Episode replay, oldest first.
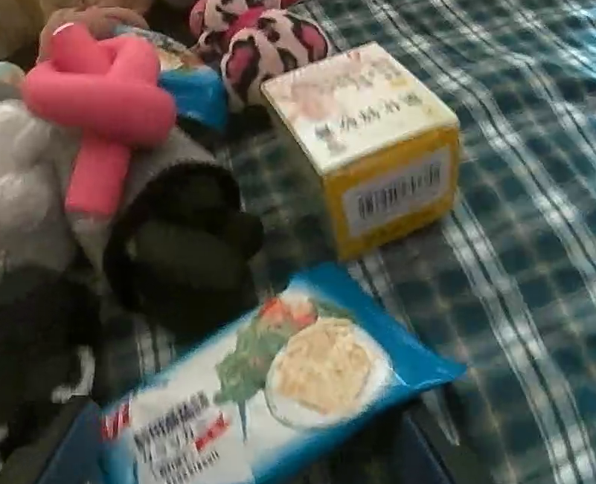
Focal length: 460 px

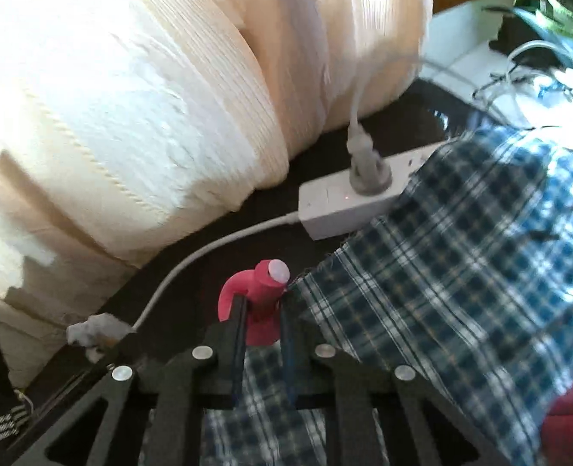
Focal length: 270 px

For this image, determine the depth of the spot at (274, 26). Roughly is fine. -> roughly 0.16 metres
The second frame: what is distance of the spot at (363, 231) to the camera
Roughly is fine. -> roughly 0.19 metres
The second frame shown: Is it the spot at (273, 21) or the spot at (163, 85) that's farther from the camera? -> the spot at (273, 21)
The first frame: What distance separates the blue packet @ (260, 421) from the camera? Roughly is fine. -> roughly 0.11 metres
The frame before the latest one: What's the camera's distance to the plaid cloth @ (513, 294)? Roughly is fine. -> roughly 0.13 metres
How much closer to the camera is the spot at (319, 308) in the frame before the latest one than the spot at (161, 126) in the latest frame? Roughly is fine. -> 0.03 metres
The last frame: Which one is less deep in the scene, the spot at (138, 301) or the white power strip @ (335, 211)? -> the white power strip @ (335, 211)
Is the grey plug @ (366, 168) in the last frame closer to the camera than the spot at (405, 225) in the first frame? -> no
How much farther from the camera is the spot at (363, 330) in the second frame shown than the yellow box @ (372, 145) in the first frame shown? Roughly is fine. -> 0.04 metres
